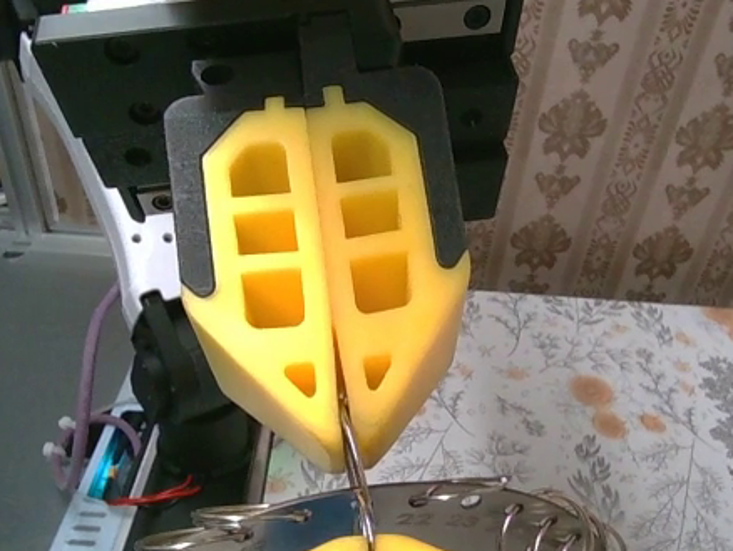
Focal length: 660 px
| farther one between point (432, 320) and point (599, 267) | point (599, 267) |
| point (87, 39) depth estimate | 12.8 cm |
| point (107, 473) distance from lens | 45.9 cm |
